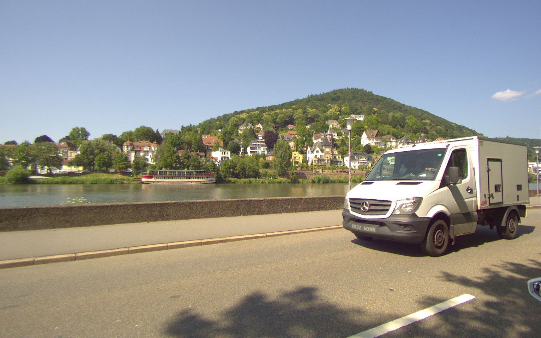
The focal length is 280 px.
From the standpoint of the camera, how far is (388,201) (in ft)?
20.3

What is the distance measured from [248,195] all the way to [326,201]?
368cm

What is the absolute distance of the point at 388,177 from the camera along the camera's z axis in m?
7.06

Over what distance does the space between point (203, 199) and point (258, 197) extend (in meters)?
2.08

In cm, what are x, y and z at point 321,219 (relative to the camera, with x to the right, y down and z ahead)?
(157, 151, 892)

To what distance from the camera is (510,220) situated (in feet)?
24.0

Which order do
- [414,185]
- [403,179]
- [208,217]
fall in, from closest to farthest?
[414,185], [403,179], [208,217]

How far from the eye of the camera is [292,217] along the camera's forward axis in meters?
9.49

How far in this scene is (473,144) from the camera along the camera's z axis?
6461 mm

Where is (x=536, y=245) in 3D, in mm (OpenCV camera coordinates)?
(5717, 1552, 6003)

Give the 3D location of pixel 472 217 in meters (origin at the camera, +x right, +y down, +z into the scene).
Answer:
(4.35, 0.98, 6.05)

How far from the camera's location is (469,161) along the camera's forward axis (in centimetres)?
602

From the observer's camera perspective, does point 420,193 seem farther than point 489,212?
No

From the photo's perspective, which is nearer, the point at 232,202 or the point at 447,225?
the point at 447,225

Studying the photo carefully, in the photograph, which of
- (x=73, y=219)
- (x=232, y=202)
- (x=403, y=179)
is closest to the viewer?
(x=403, y=179)

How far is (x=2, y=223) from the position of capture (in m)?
6.85

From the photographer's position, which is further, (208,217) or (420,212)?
(208,217)

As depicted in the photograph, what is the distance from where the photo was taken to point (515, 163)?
7.32 meters

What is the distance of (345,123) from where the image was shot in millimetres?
12583

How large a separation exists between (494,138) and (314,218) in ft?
17.1

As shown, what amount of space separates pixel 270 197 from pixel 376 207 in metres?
4.86

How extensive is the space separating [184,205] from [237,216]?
1.76 metres

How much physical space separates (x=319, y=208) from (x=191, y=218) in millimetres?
5320
